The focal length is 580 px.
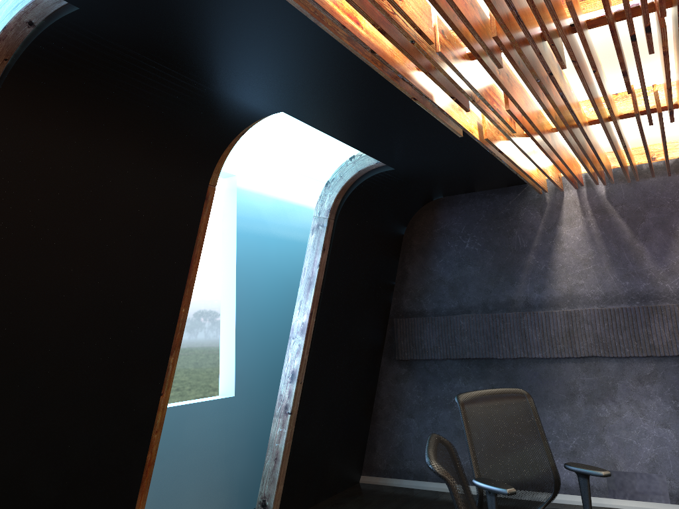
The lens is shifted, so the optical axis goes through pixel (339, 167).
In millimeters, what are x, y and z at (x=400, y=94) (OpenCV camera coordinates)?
(383, -460, 3670)

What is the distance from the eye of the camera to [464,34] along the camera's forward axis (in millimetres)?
2752

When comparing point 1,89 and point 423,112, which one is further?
point 423,112

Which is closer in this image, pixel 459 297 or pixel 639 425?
pixel 639 425

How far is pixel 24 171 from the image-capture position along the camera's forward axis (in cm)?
297

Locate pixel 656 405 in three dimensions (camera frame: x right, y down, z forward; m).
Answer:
(2.85, 2.14, 5.23)

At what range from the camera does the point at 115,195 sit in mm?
3439

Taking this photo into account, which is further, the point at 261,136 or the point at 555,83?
the point at 261,136

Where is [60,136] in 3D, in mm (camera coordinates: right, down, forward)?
(-1491, -163, 3110)

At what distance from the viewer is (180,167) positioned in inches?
151

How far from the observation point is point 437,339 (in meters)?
6.34

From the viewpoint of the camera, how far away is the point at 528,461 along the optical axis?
134 inches

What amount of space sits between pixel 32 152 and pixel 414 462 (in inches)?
202

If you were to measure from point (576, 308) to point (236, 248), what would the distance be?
347 centimetres

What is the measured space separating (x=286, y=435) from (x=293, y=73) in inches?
137

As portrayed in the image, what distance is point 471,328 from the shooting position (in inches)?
243

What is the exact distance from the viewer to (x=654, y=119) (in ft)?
19.3

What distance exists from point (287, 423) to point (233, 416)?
0.69m

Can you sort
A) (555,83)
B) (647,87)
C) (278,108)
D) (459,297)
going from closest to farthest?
(555,83) < (278,108) < (647,87) < (459,297)

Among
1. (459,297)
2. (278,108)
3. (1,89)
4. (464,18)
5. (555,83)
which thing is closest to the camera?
(464,18)

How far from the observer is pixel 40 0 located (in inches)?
103

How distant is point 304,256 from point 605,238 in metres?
3.39

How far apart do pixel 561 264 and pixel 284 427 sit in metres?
3.13
